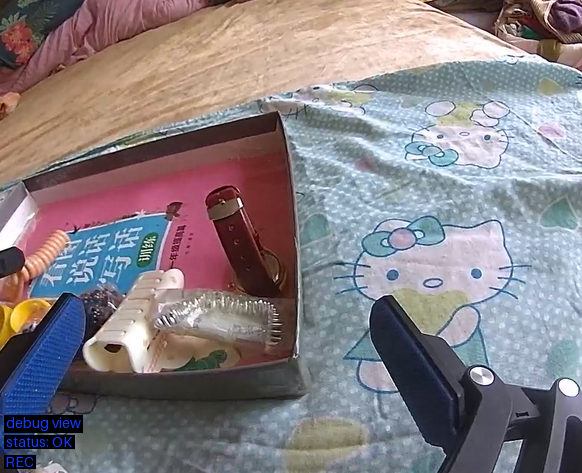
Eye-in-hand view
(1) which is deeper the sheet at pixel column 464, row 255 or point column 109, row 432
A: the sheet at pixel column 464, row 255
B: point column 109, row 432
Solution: A
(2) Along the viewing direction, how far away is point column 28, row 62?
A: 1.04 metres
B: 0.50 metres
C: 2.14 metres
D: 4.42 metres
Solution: A
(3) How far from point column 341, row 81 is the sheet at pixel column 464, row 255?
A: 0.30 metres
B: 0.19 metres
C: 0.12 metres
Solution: A
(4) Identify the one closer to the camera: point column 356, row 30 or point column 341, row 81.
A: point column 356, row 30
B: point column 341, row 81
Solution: B
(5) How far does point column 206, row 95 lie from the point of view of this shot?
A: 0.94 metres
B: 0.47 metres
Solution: B
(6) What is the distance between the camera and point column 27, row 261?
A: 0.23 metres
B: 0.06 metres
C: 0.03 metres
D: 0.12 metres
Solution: A
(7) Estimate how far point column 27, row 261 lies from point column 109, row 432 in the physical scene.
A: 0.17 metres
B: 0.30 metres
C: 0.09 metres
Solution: A
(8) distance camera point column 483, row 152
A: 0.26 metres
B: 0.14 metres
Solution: A
